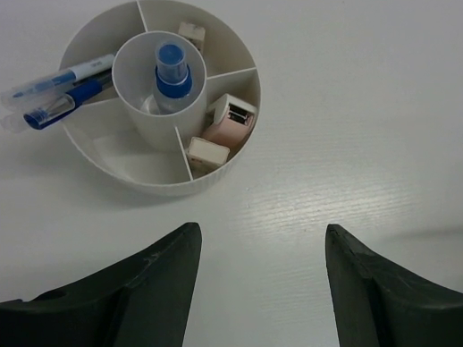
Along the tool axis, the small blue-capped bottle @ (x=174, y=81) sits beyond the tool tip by 11.0 centimetres.
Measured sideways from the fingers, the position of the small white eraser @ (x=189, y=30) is 6.3 centimetres left.
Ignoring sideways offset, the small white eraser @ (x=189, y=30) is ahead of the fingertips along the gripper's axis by 19.7 centimetres.
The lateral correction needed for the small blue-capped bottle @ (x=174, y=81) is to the left.
